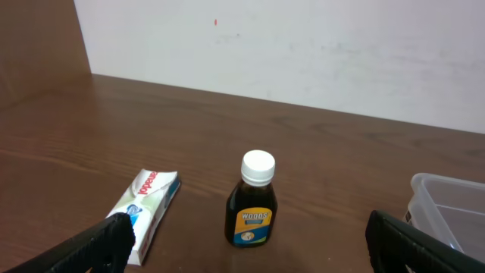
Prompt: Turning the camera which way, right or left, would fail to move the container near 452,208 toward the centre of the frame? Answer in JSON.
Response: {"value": "left"}

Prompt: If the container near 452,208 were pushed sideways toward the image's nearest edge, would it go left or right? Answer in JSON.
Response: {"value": "right"}

